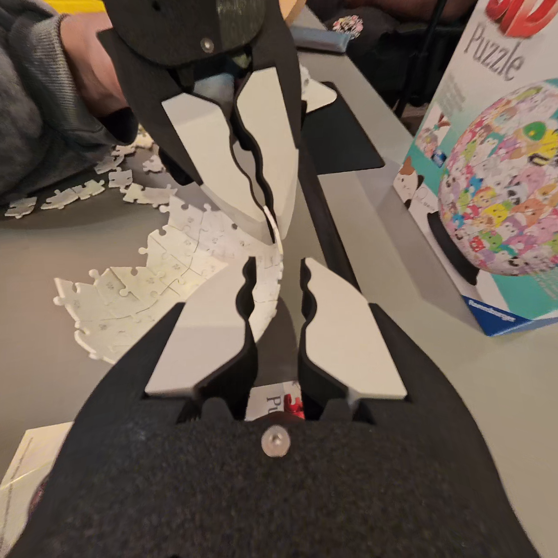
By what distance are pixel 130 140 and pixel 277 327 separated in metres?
0.252

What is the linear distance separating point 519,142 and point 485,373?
16.2cm

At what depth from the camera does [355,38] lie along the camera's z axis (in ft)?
2.601

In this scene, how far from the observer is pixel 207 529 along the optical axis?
0.126 ft

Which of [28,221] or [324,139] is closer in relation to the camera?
[28,221]

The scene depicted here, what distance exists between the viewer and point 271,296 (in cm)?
16.2

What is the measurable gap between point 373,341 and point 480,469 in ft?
0.117

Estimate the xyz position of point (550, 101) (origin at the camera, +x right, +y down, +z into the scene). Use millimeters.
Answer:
(152, -99, 132)

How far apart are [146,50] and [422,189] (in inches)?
9.63

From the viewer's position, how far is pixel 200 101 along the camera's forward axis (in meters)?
0.119

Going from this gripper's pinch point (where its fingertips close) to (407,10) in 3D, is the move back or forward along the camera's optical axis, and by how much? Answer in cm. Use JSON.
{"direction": "forward", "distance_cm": 61.4}

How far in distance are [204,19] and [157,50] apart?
26 mm

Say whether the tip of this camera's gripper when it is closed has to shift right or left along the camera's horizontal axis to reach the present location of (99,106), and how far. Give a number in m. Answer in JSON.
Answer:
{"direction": "left", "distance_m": 0.159}

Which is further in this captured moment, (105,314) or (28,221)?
(28,221)

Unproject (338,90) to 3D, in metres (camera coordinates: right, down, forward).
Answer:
(0.105, -0.330, 0.410)

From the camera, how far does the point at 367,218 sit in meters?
0.260

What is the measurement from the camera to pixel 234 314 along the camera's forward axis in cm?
8.6

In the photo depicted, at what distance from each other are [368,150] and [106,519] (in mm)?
390

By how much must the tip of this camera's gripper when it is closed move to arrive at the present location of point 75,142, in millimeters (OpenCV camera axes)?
(-207, -129, 96)

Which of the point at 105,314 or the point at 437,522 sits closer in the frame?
the point at 437,522

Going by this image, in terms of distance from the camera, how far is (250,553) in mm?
36

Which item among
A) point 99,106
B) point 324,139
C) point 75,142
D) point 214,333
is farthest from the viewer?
point 324,139

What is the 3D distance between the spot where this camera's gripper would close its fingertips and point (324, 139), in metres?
0.281

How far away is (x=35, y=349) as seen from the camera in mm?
190

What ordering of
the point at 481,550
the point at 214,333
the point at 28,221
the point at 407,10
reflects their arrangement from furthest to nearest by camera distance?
the point at 407,10 → the point at 28,221 → the point at 214,333 → the point at 481,550

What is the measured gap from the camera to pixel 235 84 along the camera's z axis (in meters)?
0.140

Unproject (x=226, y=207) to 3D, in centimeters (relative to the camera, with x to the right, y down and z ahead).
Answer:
(-3.1, -4.2, 13.9)
